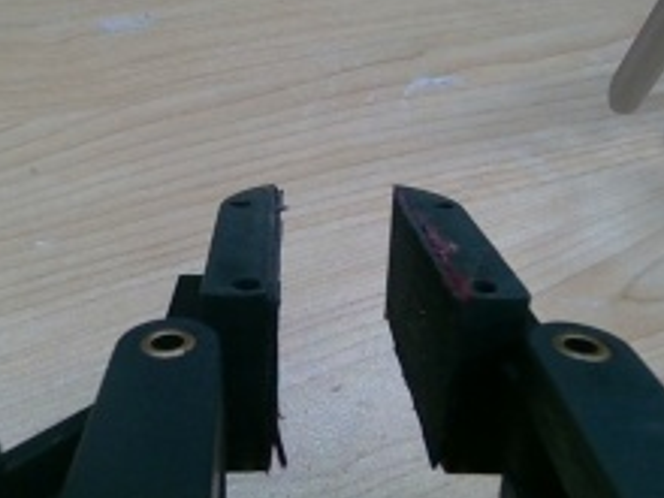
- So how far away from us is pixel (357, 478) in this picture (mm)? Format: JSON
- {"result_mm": 142}
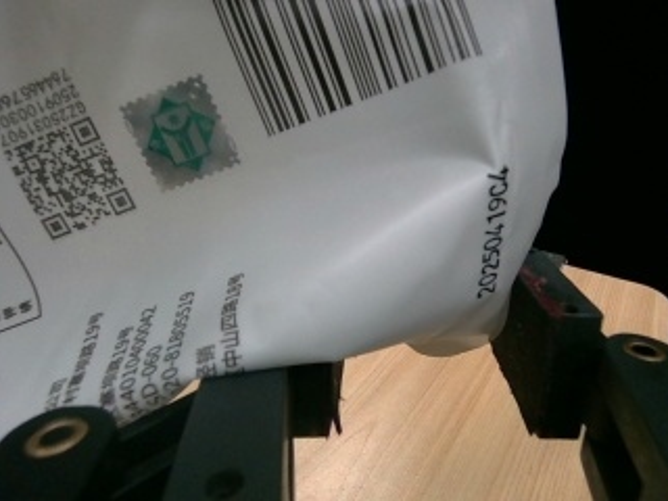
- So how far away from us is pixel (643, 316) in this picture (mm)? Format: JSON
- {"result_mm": 301}
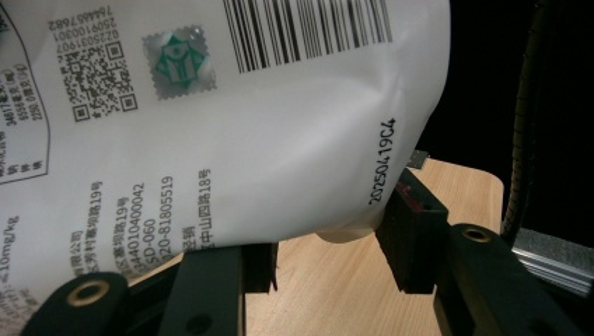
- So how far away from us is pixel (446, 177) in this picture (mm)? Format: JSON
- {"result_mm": 335}
